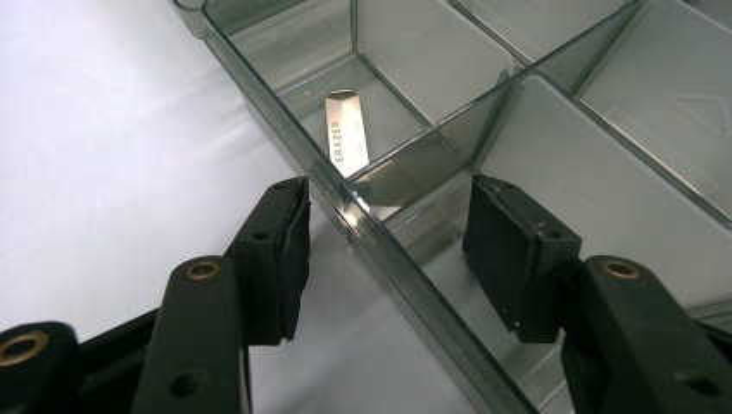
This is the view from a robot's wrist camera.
The surface at [434, 326] lies at roughly 6.9 cm from the camera.
Measured from the camera, the closer of the surface at [320, 92] and the surface at [66, 264] is the surface at [66, 264].
Along the camera's viewing axis, the small silvery strip @ [346, 133] is 12.0 cm out.
The camera depth at the surface at [694, 250] is 7.2 cm.
Along the camera's viewing axis, the surface at [349, 99] is 12.5 cm out.
The distance from the camera to the surface at [551, 26] is 12.4 cm.
The z-distance from the camera to the surface at [315, 71] is 13.9 cm.
The segment joining the surface at [434, 326] and the surface at [320, 92] has a length of 9.6 cm.
